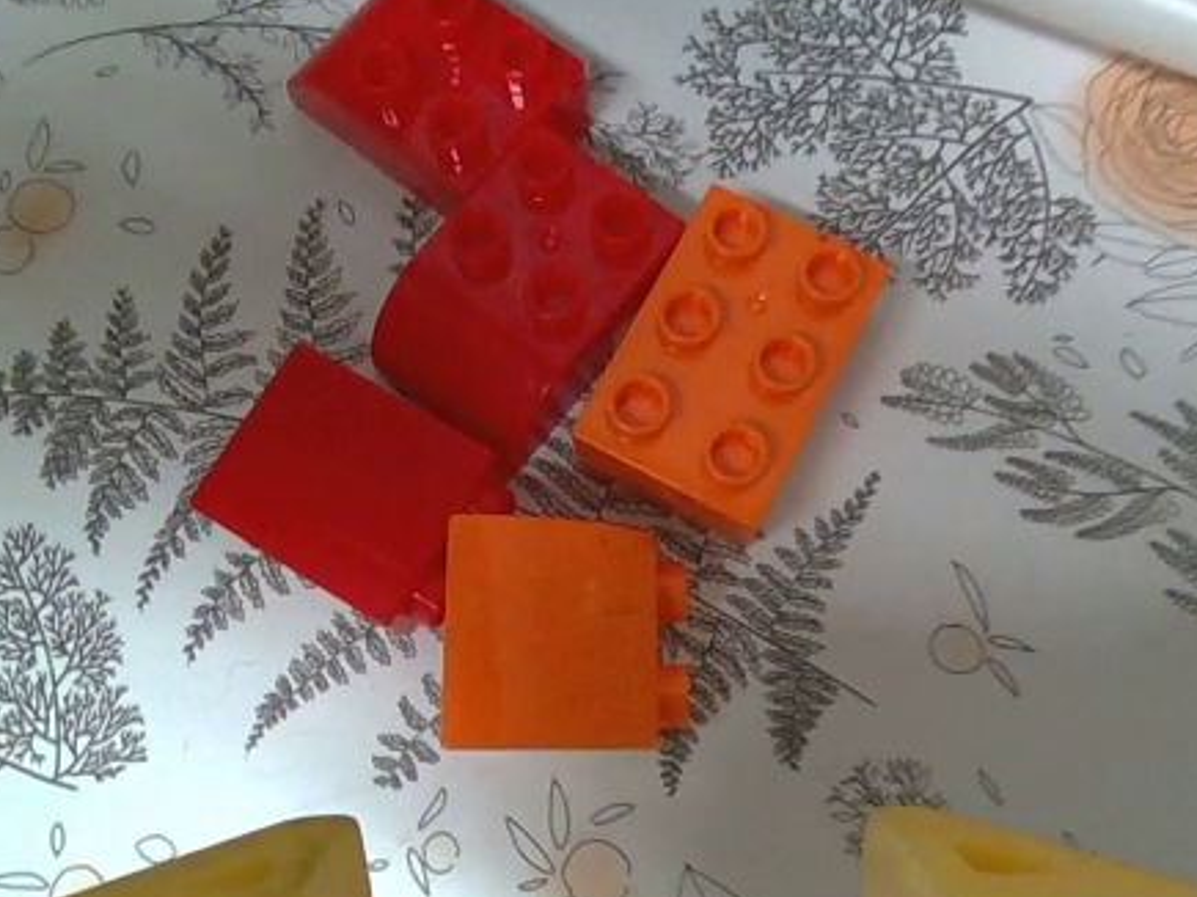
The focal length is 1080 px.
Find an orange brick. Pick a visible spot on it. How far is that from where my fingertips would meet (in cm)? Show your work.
Where the fingertips would meet: pixel (616, 862), depth ≈ 9.3 cm
Orange brick: pixel (708, 400), depth ≈ 16.3 cm
Ahead = object depth - fingertip depth = 16.3 - 9.3 = 7.0 cm
Right of the fingertips ≈ 1.5 cm
Down from the fingertips ≈ -4.4 cm
Total distance = √(ahead² + right² + down²) = √(7.0² + 1.5² + (-4.4)²) = 8.4 cm
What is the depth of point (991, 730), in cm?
16.8
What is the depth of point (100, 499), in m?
0.184
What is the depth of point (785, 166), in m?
0.194
